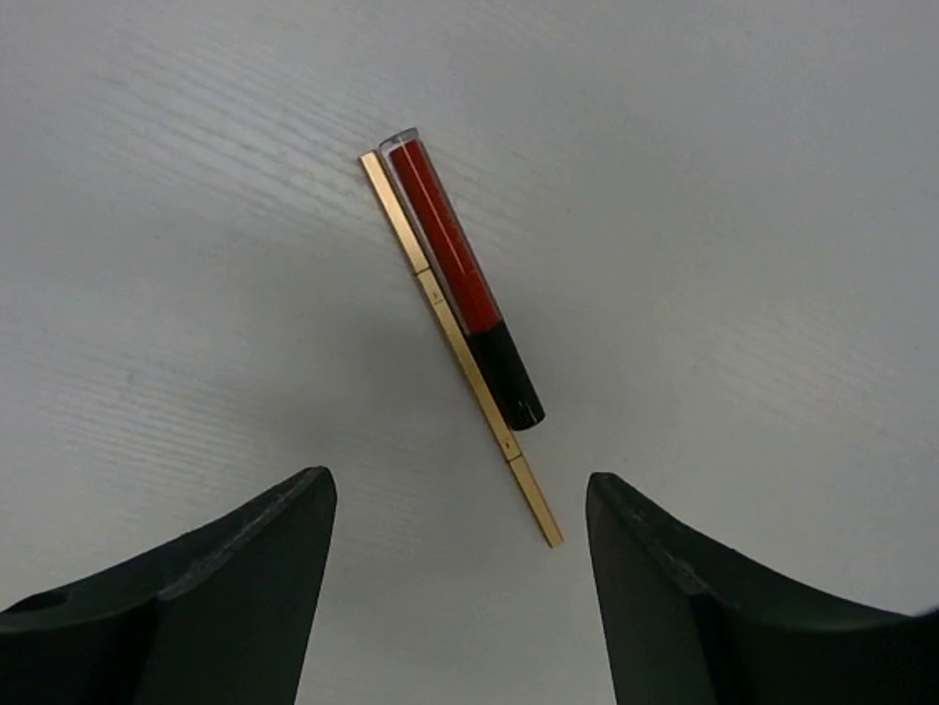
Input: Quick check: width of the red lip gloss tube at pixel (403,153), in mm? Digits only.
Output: 13
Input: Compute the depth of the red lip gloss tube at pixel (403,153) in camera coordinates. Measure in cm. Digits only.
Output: 19.7
